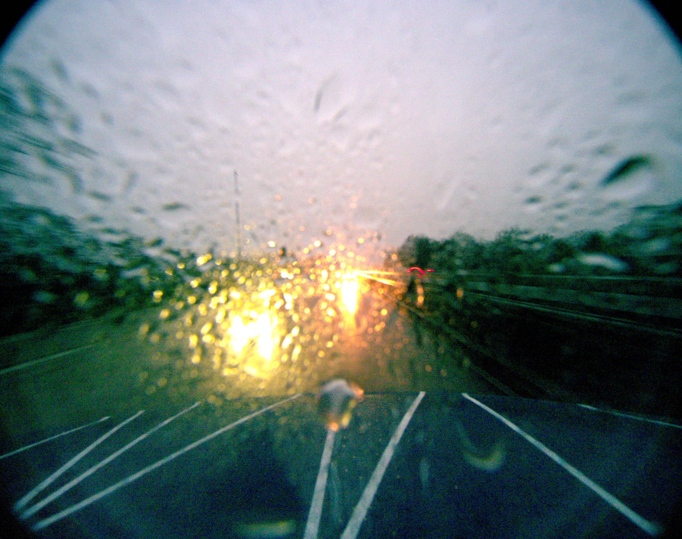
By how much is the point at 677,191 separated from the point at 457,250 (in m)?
63.4

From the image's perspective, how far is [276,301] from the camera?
11.4 metres

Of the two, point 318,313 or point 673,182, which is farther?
point 673,182

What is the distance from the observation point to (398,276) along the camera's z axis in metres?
14.1

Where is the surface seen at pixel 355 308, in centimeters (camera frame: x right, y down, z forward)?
(58, 155, 1023)

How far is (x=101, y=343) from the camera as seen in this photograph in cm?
622

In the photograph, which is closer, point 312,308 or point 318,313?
point 318,313

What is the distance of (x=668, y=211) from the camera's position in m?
15.1

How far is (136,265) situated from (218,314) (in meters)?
37.1

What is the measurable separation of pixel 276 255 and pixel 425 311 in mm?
43738

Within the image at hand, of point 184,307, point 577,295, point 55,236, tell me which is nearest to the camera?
point 577,295

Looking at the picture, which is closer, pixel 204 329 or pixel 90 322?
pixel 204 329

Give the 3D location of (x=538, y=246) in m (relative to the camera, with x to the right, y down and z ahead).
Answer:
(51.38, -6.58, 62.73)

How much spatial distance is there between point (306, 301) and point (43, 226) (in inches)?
1166

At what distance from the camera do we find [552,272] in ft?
108

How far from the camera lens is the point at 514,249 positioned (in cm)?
6185

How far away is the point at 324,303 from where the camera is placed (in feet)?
40.3

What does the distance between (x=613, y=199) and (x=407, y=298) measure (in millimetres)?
16115

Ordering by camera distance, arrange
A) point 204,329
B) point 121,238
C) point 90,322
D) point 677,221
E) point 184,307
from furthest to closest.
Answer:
point 121,238
point 677,221
point 184,307
point 90,322
point 204,329

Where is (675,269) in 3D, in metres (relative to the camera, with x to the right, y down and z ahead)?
(28.72, -0.20, 20.64)

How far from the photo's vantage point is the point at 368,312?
939cm

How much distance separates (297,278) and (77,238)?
105ft

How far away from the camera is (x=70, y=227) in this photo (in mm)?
28793
